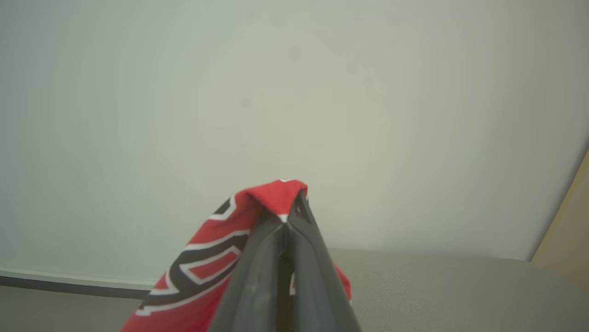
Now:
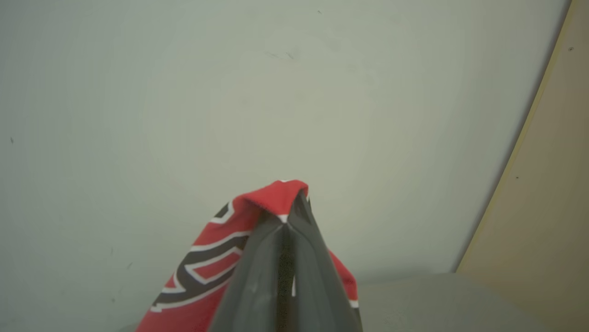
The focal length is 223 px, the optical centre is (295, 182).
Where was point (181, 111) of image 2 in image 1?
[277, 106]
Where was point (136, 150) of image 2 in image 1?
[247, 134]
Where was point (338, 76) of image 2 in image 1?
[391, 73]
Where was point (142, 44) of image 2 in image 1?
[255, 63]
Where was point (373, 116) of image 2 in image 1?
[422, 104]
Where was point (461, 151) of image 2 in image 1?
[511, 133]
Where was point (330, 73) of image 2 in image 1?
[384, 71]
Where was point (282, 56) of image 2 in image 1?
[347, 62]
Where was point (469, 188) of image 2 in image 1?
[523, 170]
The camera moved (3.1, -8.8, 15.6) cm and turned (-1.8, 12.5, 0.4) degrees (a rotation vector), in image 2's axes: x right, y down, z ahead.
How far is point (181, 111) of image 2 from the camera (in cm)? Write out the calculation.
Match in image 1: (277, 106)
Lens distortion: small
Corrected for the turn = (277, 106) rotated by (1.8, -12.5, -0.4) degrees = (225, 95)
Shift in x = 225 − 181 = 44 px
Pixels from centre = 225 − 295 = -70 px
Depth = (focal length × move right − pixels from centre × move ahead) ÷ shift = (223 × 3.1 − (-70) × 15.6) ÷ 44 = (691.3 − (-1092)) ÷ 44 = 1783.3 ÷ 44 = 40.5 cm
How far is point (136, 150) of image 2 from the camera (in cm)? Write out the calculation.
Match in image 1: (247, 134)
Lens distortion: small
Corrected for the turn = (247, 134) rotated by (1.8, -12.5, -0.4) degrees = (192, 123)
Shift in x = 192 − 136 = 56 px
Pixels from centre = 192 − 295 = -103 px
Depth = (focal length × move right − pixels from centre × move ahead) ÷ shift = (223 × 3.1 − (-103) × 15.6) ÷ 56 = (691.3 − (-1606.8)) ÷ 56 = 2298.1 ÷ 56 = 41.0 cm
